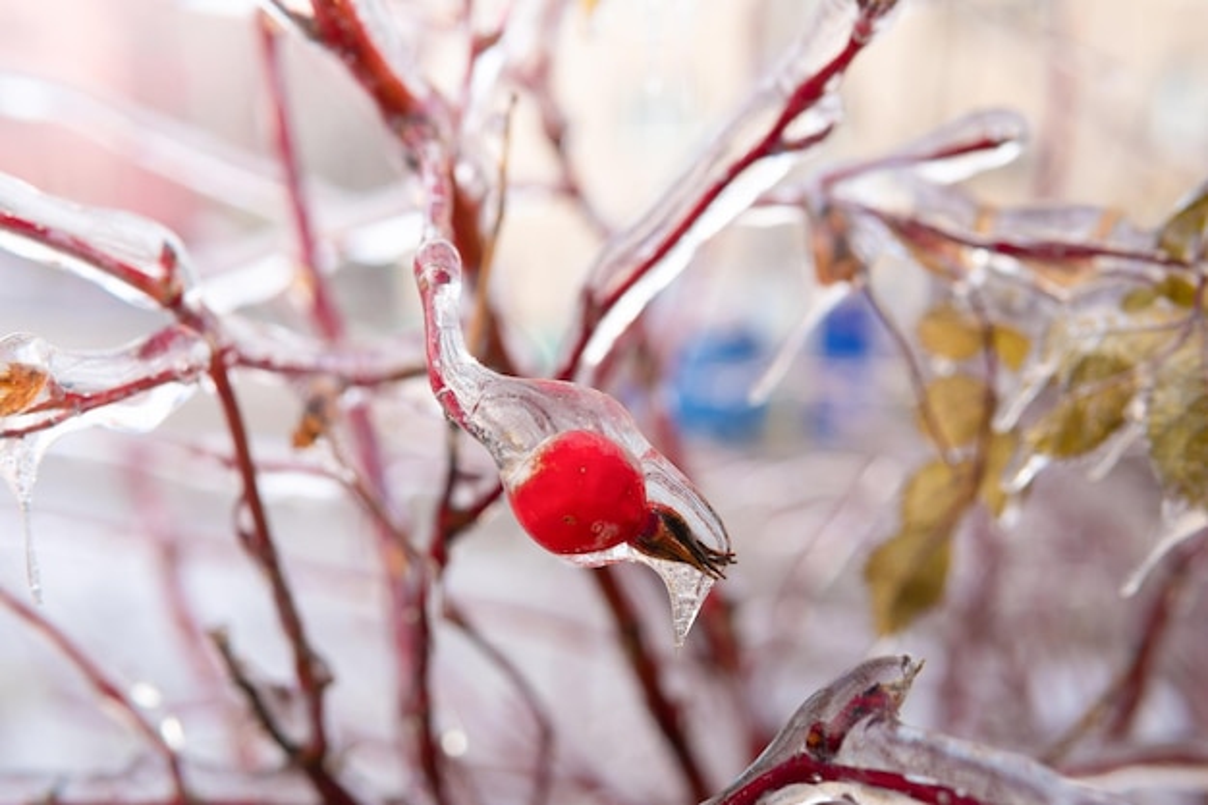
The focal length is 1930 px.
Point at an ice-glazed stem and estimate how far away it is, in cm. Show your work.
Location: (448, 336)
Edge pixels: (431, 242), (471, 435)
Size in pixels = √((471 - 431)² + (435 - 242)²) = 197 px
True size ≈ 1.7 cm
Depth = focal length · true size / size in pixels = 1930 · 1.7 / 197 = 16.7 cm
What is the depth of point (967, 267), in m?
0.237
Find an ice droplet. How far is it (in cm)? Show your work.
Location: (670, 576)
Edge pixels: (570, 555), (703, 605)
Size in pixels = √((703 - 570)² + (605 - 555)²) = 142 px
True size ≈ 1.2 cm
Depth = focal length · true size / size in pixels = 1930 · 1.2 / 142 = 16.3 cm
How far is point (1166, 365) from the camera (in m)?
0.214
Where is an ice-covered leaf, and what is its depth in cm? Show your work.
Location: (919, 547)
Edge pixels: (882, 634), (950, 466)
Size in pixels = √((950 - 882)² + (634 - 466)²) = 181 px
True size ≈ 2.4 cm
Depth = focal length · true size / size in pixels = 1930 · 2.4 / 181 = 25.6 cm
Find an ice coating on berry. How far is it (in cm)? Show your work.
Location: (562, 448)
Edge pixels: (415, 282), (705, 591)
Size in pixels = √((705 - 415)² + (591 - 282)²) = 424 px
True size ≈ 3.6 cm
Depth = focal length · true size / size in pixels = 1930 · 3.6 / 424 = 16.4 cm
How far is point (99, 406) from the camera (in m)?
0.192
